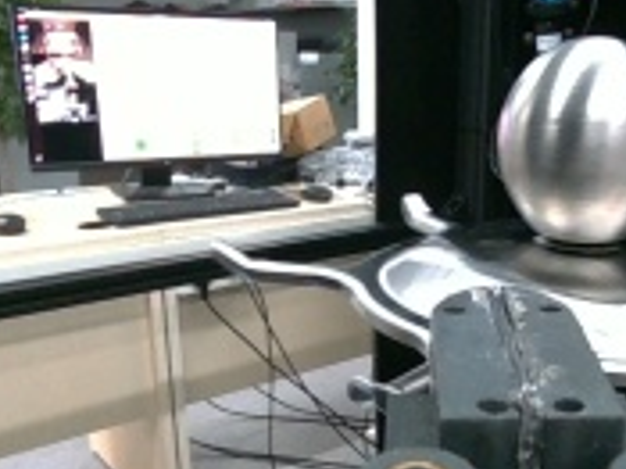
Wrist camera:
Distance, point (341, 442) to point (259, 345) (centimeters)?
I get 56.1 centimeters.

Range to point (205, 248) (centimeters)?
It's roughly 124.9 centimeters from the lens.

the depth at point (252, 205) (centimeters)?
It's 178.7 centimeters away.

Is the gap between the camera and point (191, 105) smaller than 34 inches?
Nope

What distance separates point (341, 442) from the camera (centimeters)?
Maybe 220.8 centimeters.

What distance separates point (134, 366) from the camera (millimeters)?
Somewhere near 1695 millimeters.

